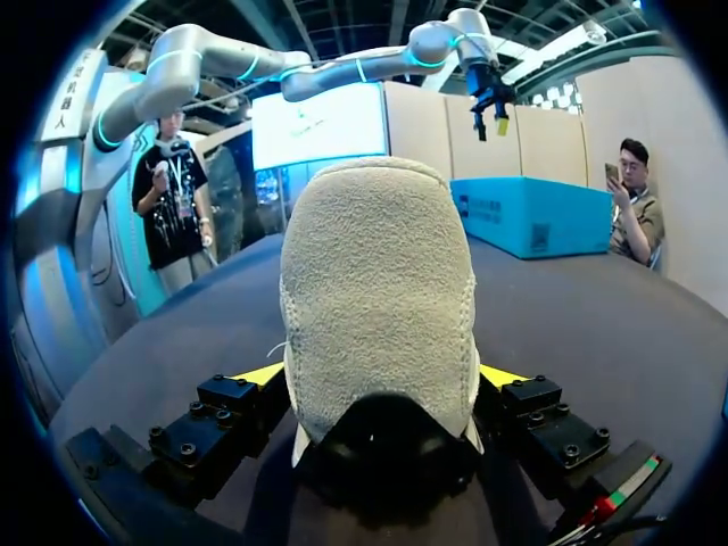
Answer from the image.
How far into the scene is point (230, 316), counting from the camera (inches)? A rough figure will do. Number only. 10
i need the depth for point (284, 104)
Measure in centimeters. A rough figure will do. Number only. 138
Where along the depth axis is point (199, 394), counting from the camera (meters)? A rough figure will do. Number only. 0.06
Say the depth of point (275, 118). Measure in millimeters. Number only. 1426
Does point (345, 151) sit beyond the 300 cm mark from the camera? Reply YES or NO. NO
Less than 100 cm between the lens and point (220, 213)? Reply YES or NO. NO
